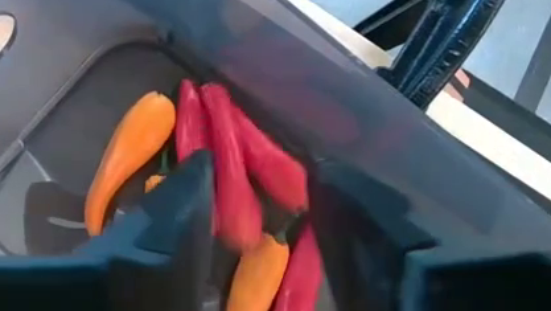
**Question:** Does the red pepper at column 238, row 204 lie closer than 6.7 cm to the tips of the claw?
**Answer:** Yep

